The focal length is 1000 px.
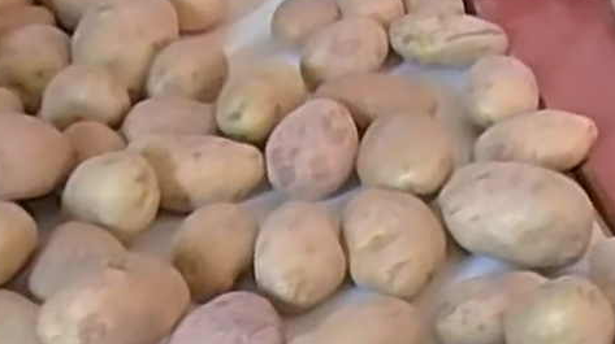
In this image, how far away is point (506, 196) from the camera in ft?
1.847

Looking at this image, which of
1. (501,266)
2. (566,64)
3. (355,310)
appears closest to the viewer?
(355,310)

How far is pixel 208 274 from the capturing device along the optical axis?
56.7cm

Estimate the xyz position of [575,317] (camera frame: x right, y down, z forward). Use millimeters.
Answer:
(130, 71, 475)

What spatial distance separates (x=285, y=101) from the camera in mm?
661

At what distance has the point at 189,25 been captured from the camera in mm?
771

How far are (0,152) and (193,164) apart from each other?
10.9cm

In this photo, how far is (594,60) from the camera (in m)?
0.724

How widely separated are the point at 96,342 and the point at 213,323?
2.33 inches

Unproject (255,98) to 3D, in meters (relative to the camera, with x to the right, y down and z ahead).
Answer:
(-0.033, -0.048, 0.653)

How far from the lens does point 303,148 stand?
2.040ft

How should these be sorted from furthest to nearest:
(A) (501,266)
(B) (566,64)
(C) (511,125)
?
(B) (566,64) → (C) (511,125) → (A) (501,266)

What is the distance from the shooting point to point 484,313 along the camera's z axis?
0.519m

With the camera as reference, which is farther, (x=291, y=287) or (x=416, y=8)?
(x=416, y=8)

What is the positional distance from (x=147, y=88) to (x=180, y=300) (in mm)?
210

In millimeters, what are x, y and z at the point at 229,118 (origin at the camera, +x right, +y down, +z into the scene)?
(-50, -35, 654)

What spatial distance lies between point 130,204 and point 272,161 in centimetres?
9.9

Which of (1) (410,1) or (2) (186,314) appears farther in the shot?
(1) (410,1)

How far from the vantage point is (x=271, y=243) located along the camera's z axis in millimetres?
556

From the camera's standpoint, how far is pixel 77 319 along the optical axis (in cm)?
49.1

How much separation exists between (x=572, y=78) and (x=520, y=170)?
0.566 feet

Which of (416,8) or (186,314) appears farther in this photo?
(416,8)

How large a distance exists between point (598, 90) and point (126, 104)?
326mm
